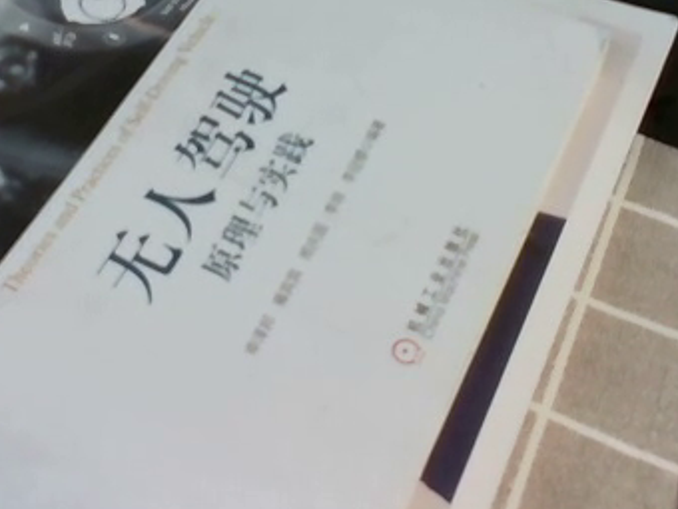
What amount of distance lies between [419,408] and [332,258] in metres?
0.04

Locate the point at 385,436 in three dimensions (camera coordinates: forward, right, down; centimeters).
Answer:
(26.1, 1.0, 3.9)

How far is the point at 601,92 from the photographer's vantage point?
33.0 cm

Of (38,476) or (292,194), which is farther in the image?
(292,194)

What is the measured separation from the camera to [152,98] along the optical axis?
0.30m

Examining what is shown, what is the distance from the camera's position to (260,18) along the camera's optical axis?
319mm

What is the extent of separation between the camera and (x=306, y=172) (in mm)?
293

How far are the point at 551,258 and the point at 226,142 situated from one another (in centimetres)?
8.5

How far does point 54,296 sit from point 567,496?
14.2 cm

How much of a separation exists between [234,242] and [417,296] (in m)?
0.04

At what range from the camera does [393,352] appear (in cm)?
27.1

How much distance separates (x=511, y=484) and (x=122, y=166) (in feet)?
0.42

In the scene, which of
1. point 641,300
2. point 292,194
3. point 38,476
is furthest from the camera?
point 641,300

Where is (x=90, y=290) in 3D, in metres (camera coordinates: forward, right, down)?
(0.269, -0.055, 0.008)

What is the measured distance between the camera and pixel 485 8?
330 mm

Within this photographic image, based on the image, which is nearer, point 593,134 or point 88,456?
point 88,456

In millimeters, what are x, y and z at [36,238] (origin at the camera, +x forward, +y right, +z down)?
(274, -69, -4)

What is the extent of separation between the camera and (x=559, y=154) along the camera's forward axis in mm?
307

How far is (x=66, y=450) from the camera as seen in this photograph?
24.9 cm

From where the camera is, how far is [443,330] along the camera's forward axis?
27.6 centimetres

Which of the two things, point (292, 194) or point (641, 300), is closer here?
point (292, 194)

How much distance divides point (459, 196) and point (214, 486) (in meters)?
0.09

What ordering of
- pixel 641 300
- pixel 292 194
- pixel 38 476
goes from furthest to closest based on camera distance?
pixel 641 300 → pixel 292 194 → pixel 38 476
